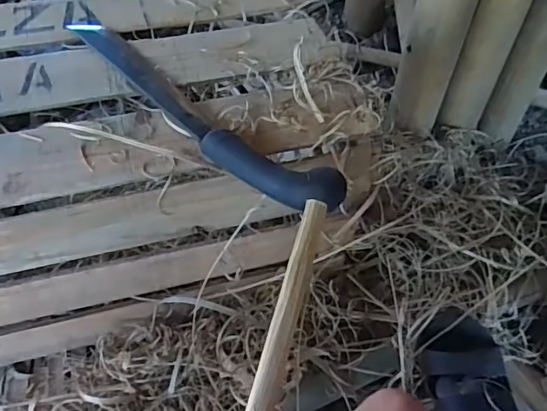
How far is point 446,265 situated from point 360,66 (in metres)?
0.56

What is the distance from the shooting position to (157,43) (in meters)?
0.60

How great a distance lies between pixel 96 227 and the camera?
0.52m

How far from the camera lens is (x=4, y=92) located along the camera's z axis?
1.745 ft

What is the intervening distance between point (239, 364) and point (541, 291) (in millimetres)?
430

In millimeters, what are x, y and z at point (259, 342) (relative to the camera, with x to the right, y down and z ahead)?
(-20, 178, 668)

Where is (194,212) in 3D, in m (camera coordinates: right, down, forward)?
(-0.087, 0.008, 0.550)

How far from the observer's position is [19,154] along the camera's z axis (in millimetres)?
489

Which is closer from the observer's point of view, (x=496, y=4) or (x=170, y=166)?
(x=170, y=166)

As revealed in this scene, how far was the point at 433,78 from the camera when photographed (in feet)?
2.75

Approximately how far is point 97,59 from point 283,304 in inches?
17.64

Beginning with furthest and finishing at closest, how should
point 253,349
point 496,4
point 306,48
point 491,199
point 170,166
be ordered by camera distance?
point 491,199 > point 496,4 > point 253,349 > point 306,48 > point 170,166

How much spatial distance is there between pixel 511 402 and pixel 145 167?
50.8cm

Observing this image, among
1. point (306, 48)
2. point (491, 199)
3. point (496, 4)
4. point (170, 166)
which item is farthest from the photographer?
point (491, 199)

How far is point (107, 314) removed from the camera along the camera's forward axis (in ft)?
2.27

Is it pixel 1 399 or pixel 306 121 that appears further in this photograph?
pixel 1 399

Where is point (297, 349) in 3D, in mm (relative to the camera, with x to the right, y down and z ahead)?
(28, 179, 645)

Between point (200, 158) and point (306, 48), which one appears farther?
point (306, 48)

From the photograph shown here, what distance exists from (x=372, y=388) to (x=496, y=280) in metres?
0.23

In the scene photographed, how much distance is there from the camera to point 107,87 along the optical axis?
1.813ft

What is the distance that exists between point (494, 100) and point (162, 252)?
2.192 ft

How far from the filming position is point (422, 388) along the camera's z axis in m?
0.69

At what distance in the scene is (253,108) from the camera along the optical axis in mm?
550
